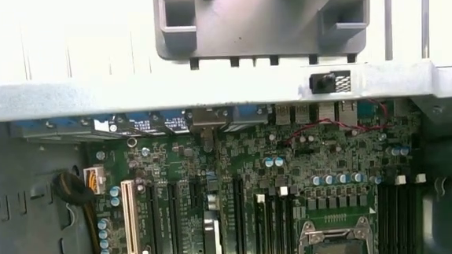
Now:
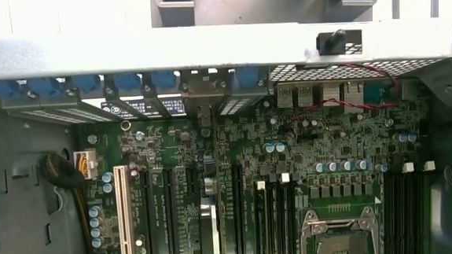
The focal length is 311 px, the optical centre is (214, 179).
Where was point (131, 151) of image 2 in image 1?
[137, 166]
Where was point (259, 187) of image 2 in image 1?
[259, 200]
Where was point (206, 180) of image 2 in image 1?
[209, 196]
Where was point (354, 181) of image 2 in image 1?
[350, 192]
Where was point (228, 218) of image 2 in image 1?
[230, 228]
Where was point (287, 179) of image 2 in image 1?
[285, 192]
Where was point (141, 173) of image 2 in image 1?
[147, 187]
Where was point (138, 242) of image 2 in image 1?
[145, 252]
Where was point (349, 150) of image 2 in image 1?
[344, 163]
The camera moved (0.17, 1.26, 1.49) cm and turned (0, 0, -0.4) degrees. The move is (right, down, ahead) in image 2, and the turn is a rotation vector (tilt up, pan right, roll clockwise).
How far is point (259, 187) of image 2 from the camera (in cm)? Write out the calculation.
Same point in image 1: (259, 200)
Lens distortion: small
Corrected for the turn = (259, 200) rotated by (0, 0, 0.4) degrees = (259, 200)
Parallax in y = 200 − 187 = 13 px
Pixels from centre = 200 − 179 = 21 px
Depth = (focal length × move down − pixels from centre × move ahead) ÷ parallax = (311 × 1.26 − 21 × 1.49) ÷ 13 = (391.86 − 31.29) ÷ 13 = 360.57 ÷ 13 = 27.7 cm
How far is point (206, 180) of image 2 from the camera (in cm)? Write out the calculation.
Same point in image 1: (209, 196)
Lens distortion: small
Corrected for the turn = (209, 196) rotated by (0, 0, 0.4) degrees = (209, 196)
Parallax in y = 196 − 180 = 16 px
Pixels from centre = 196 − 179 = 17 px
Depth = (focal length × move down − pixels from centre × move ahead) ÷ parallax = (311 × 1.26 − 17 × 1.49) ÷ 16 = (391.86 − 25.33) ÷ 16 = 366.53 ÷ 16 = 22.9 cm
